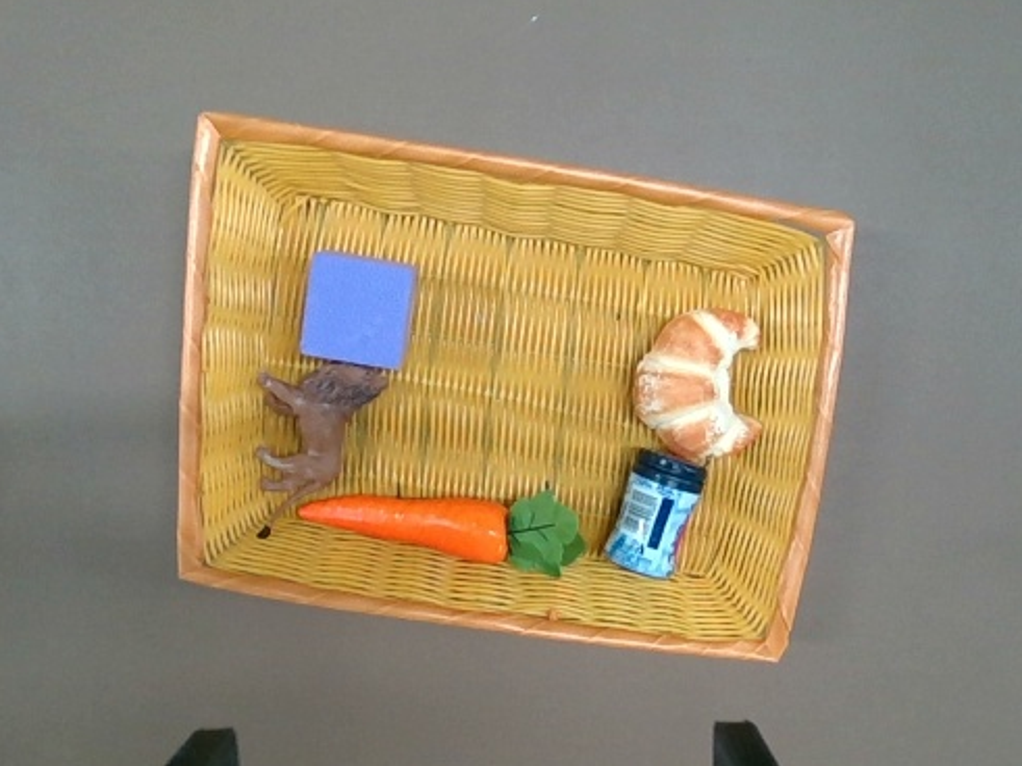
> Edge to edge, how wide is the basket near 554,267?
0.395 meters
> What is the depth value of the basket near 554,267?
0.536 meters
